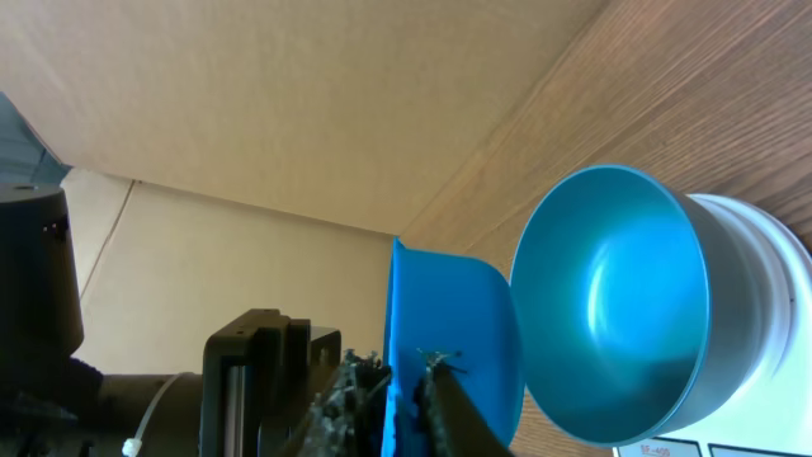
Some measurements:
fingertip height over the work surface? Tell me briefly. The tips are 0.253 metres up.
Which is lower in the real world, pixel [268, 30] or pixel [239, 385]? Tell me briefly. Pixel [239, 385] is lower.
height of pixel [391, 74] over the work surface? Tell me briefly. It's 0.179 metres up.
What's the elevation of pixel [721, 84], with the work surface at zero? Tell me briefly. Its height is 0.000 metres.
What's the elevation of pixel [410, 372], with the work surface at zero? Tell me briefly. It's 0.244 metres up.
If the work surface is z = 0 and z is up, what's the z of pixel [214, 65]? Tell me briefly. Its height is 0.410 metres.
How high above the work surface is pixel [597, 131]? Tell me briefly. It's 0.000 metres up.
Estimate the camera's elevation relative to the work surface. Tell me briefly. It's 0.286 metres up.
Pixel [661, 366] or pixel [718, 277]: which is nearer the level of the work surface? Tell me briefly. Pixel [661, 366] is lower.
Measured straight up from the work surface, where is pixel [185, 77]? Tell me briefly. It's 0.450 metres up.
